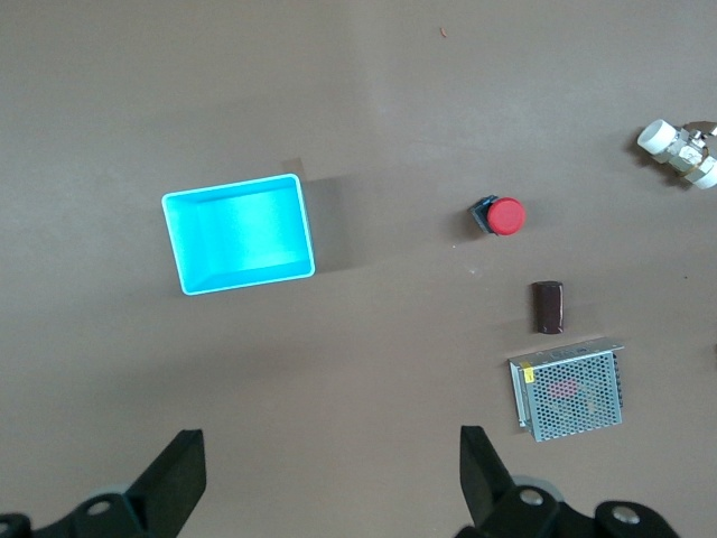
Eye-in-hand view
Which side of the cyan box at pixel (x=236, y=235) would you tap to send it toward the middle of the picture, right or left?
1: right 2: left
2
In a horizontally flipped print of this photo, which half, right or left, should you tell a friend to check for the red button at pixel (x=504, y=216)?
1: left 2: right
1
Where would the cyan box at pixel (x=236, y=235) land, bottom or top, once the image is given a quarter-turn clockwise?
1: top 2: bottom
1
